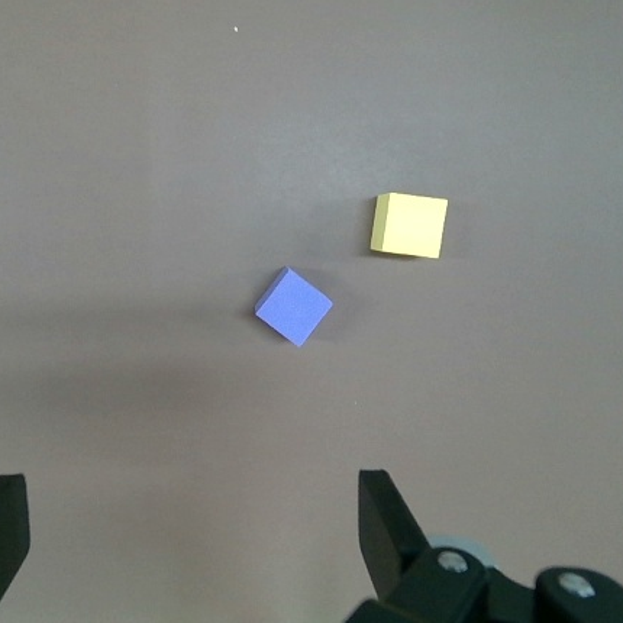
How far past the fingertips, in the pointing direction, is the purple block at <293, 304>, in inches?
17.0 in
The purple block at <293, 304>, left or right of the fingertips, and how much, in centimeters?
right 8.1 cm
